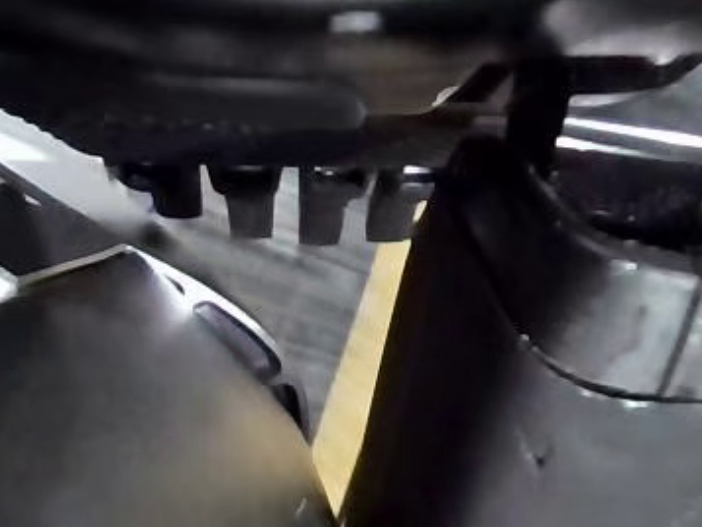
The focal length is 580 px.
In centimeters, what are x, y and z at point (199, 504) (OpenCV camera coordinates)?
(-1.8, 2.8, 6.5)

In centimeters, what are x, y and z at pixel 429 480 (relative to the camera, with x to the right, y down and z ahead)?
(0.8, 2.3, 5.9)

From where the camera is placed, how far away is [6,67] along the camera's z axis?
0.171 feet

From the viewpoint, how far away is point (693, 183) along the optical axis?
57mm

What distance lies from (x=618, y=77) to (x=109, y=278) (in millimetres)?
71

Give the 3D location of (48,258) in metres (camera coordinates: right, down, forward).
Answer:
(-0.056, -0.001, 0.107)

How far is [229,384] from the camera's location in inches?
3.44

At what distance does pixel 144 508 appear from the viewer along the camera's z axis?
0.196 feet

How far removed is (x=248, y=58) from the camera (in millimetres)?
51

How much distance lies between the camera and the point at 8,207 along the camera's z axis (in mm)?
111

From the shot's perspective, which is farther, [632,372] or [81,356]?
[81,356]

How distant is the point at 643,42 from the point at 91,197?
14.4 centimetres

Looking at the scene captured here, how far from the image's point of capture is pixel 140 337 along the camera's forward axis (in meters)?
0.081

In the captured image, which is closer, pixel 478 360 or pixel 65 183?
pixel 478 360

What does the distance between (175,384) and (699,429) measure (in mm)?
61

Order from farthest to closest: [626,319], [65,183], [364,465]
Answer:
1. [65,183]
2. [364,465]
3. [626,319]

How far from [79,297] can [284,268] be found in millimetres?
656

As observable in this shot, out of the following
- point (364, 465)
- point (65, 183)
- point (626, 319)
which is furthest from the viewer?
point (65, 183)

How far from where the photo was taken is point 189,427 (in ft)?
0.242

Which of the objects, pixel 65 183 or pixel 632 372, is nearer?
pixel 632 372

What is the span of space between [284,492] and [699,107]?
0.209 feet

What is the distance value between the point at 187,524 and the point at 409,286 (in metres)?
0.037

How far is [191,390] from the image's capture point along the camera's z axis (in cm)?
8.0
